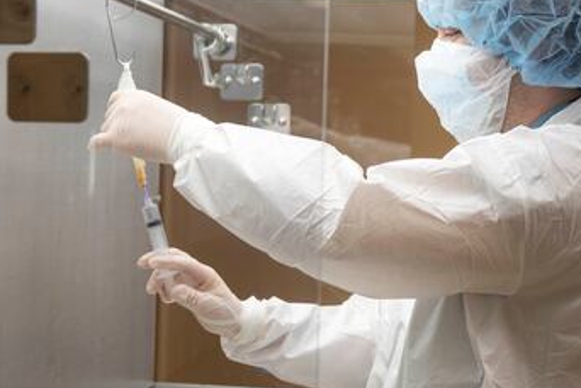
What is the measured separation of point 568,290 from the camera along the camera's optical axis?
3.99 ft

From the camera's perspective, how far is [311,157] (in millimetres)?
1061

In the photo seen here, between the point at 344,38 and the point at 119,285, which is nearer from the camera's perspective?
the point at 119,285

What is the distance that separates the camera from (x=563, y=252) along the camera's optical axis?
115 centimetres

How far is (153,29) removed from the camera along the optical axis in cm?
86

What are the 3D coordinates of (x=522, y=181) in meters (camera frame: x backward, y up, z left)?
(-1.12, 0.01, -0.26)

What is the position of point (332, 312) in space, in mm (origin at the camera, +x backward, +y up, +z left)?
(-1421, -167, -59)

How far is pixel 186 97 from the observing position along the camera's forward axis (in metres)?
0.94

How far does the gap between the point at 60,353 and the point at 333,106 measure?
0.61 metres

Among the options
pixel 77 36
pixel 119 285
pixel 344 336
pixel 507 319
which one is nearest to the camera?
pixel 77 36

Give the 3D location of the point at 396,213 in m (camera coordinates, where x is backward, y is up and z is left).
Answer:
(-1.07, -0.02, -0.11)

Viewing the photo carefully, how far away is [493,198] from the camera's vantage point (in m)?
1.10

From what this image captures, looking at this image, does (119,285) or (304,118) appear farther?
(304,118)

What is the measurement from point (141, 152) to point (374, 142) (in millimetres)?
846

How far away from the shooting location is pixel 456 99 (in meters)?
1.40

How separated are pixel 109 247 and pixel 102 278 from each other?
0.09 ft

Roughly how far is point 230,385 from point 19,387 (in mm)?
308

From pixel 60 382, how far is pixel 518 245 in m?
0.55

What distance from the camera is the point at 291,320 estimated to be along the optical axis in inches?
45.9

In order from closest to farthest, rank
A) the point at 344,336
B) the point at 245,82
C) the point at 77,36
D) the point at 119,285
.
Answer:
1. the point at 77,36
2. the point at 119,285
3. the point at 245,82
4. the point at 344,336

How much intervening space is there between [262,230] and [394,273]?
6.5 inches

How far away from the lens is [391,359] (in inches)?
54.9
